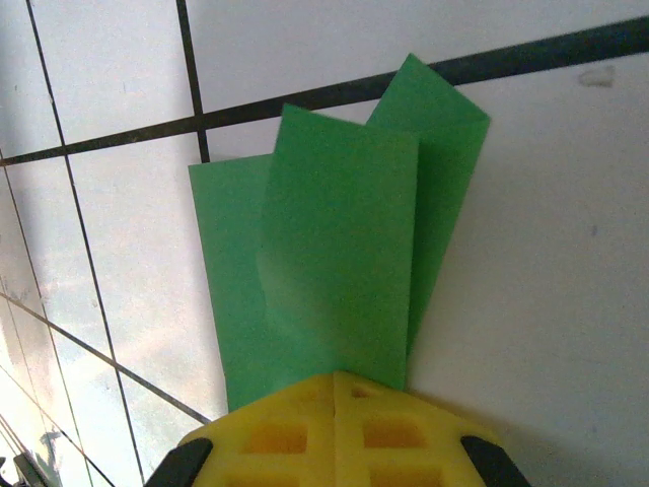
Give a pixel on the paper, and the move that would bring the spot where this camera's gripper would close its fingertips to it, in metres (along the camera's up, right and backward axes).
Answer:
(335, 274), offset (0.029, 0.000, 0.011)

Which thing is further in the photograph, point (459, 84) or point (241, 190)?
point (241, 190)

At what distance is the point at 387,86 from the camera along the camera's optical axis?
0.068 metres

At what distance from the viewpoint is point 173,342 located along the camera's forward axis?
14.4cm

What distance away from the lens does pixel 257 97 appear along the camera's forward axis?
8.9 centimetres

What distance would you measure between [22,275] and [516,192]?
311 mm

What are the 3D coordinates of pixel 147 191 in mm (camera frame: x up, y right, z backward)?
(18, -58, -130)

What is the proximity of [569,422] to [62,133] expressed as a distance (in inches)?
7.61

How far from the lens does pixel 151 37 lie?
0.355ft

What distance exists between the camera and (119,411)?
0.670 ft

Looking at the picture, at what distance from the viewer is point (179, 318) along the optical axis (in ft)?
0.450

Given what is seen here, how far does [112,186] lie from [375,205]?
4.55 inches

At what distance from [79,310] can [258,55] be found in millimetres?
181

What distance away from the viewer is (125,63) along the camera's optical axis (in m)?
0.120

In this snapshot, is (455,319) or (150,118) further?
(150,118)

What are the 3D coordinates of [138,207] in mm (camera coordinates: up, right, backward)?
(14, -64, -137)

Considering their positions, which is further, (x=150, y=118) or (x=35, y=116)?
(x=35, y=116)

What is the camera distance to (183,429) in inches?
6.25
